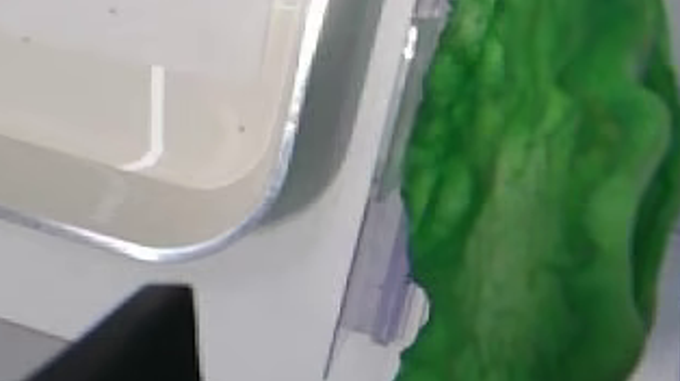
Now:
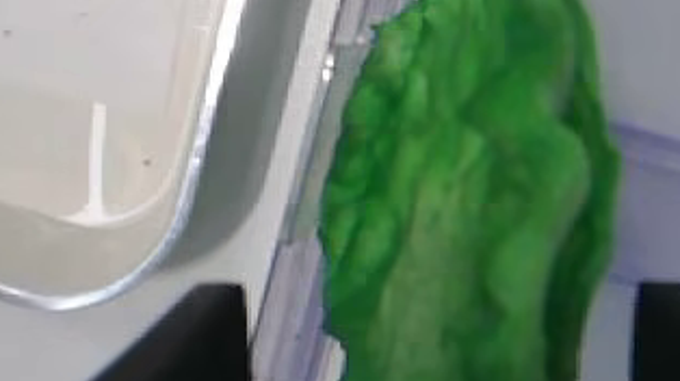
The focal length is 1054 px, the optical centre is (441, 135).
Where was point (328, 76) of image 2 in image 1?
[410, 48]
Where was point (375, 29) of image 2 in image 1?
[452, 3]
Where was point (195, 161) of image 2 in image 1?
[291, 126]
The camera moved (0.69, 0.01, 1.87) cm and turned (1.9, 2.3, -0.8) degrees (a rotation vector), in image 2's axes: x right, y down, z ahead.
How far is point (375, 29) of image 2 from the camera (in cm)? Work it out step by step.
Same point in image 1: (452, 3)
Lens distortion: small
Corrected for the turn = (452, 3) rotated by (-1.9, -2.3, 0.8) degrees = (411, 38)
Disparity in x = 411 - 375 = 36 px
Pixels from centre = 411 - 441 = -30 px
Depth = (focal length · move right - pixels from centre · move ahead) / disparity = (1054 · 0.69 - (-30) · 1.87) / 36 = (727.26 - (-56.1)) / 36 = 783.36 / 36 = 21.8 cm
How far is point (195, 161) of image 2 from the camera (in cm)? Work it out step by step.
Same point in image 1: (291, 126)
Lens distortion: small
Corrected for the turn = (291, 126) rotated by (-1.9, -2.3, 0.8) degrees = (247, 159)
Disparity in x = 247 - 195 = 52 px
Pixels from centre = 247 - 441 = -194 px
Depth = (focal length · move right - pixels from centre · move ahead) / disparity = (1054 · 0.69 - (-194) · 1.87) / 52 = (727.26 - (-362.78)) / 52 = 1090.04 / 52 = 21.0 cm
